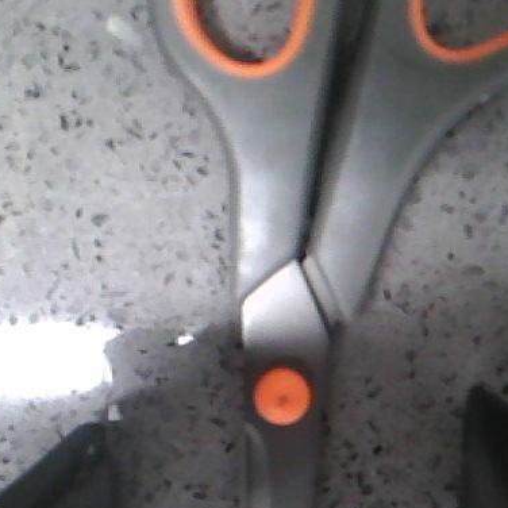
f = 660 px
Input: What's the distance from the claw tips to the scissors at 326,165, in centimetres? No need to be exact.
Output: 5cm
